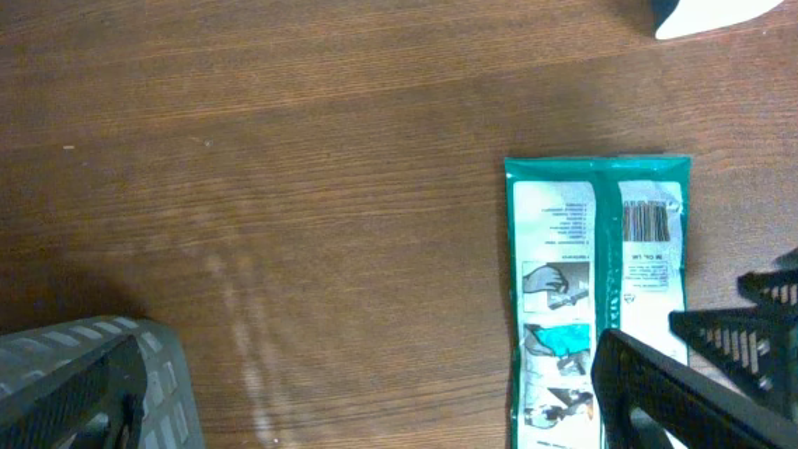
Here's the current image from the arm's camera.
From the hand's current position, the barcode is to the right.
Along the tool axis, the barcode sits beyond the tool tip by 0.233 m.
